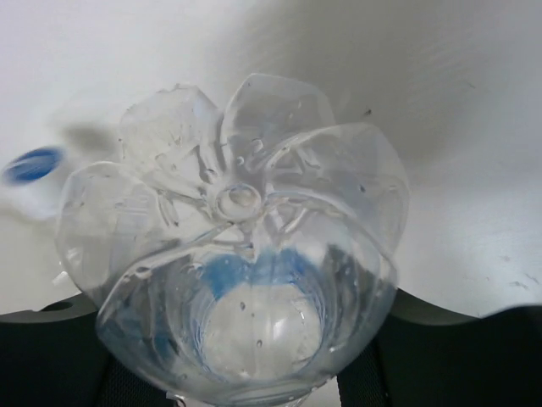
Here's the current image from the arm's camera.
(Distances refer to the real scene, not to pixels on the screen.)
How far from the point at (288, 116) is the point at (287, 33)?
0.036 m
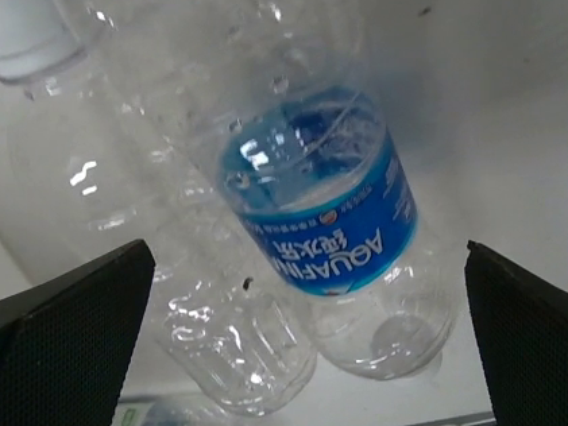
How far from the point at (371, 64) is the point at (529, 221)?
0.106 m
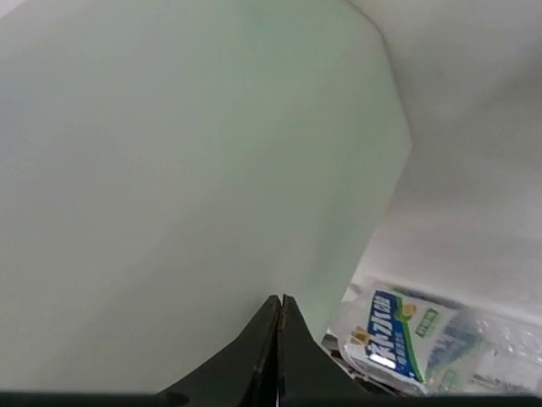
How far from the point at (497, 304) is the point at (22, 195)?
0.280 m
